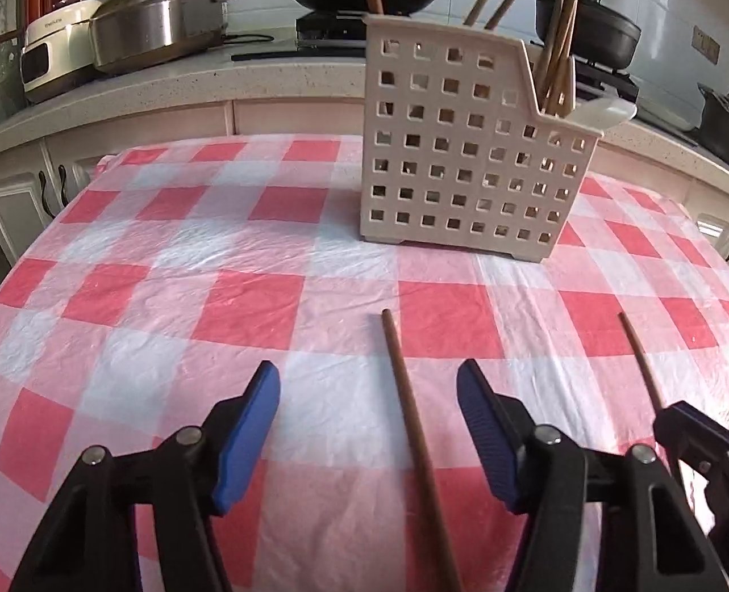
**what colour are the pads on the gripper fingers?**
The finger pads are blue.

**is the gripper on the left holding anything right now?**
No, its jaws are open and nothing is gripped between them.

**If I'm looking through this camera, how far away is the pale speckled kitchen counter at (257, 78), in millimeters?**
320

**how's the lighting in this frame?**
Bright enough, everything's clearly visible

